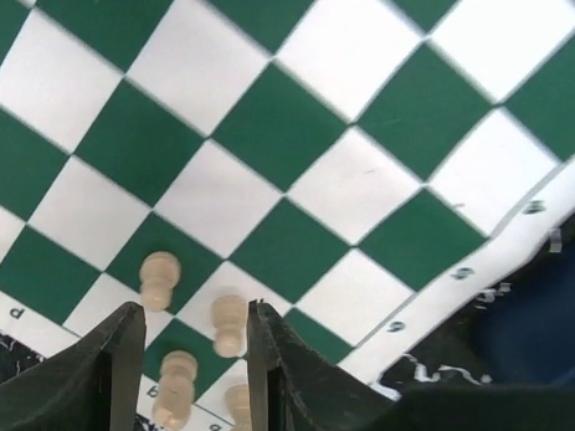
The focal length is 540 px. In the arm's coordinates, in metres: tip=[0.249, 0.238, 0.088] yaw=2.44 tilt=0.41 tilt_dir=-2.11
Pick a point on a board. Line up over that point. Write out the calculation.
Board: at (334, 118)
Where the gripper would land: (211, 213)
Offset right in the picture ≈ 0.044 m
Offset up in the picture ≈ 0.039 m
Picture right, in the arm's axes = (cos(yaw), sin(yaw)) = (cos(2.44), sin(2.44)) = (-0.764, 0.645)
Picture up, in the arm's axes = (-sin(yaw), cos(yaw)) = (-0.645, -0.764)
Move = offset right * picture right + offset up * picture up = 0.044 * (-0.764, 0.645) + 0.039 * (-0.645, -0.764) = (-0.059, -0.001) m
Goal = tip + move = (0.249, 0.238) + (-0.059, -0.001) = (0.190, 0.237) m
Distance to move = sqrt((-0.059)^2 + (-0.001)^2) = 0.059 m
Lined up already (within 0.02 m)? 0.059 >= 0.02, so no
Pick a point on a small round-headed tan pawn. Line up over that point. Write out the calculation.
Small round-headed tan pawn: at (174, 400)
Where the gripper would land: (211, 213)
Offset right in the picture ≈ -0.014 m
Offset up in the picture ≈ -0.073 m
Picture right, in the arm's axes = (cos(yaw), sin(yaw)) = (cos(2.44), sin(2.44)) = (-0.764, 0.645)
Picture up, in the arm's axes = (-sin(yaw), cos(yaw)) = (-0.645, -0.764)
Move = offset right * picture right + offset up * picture up = -0.014 * (-0.764, 0.645) + (-0.073) * (-0.645, -0.764) = (0.058, 0.047) m
Goal = tip + move = (0.249, 0.238) + (0.058, 0.047) = (0.307, 0.285) m
Distance to move = sqrt(0.058^2 + 0.047^2) = 0.075 m
Lined up already (within 0.02 m)? 0.075 >= 0.02, so no
